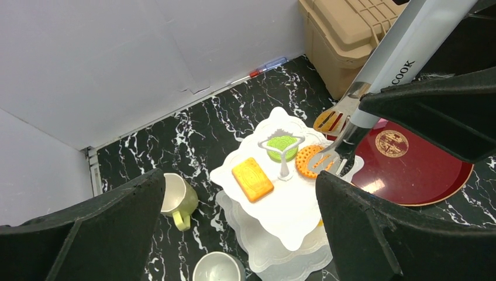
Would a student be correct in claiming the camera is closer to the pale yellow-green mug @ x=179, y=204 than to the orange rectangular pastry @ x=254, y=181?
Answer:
no
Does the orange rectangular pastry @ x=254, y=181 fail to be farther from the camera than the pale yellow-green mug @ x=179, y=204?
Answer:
yes
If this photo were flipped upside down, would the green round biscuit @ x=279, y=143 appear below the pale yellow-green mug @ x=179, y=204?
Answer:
yes
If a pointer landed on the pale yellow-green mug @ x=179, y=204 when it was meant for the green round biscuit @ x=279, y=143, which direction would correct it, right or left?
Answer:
right
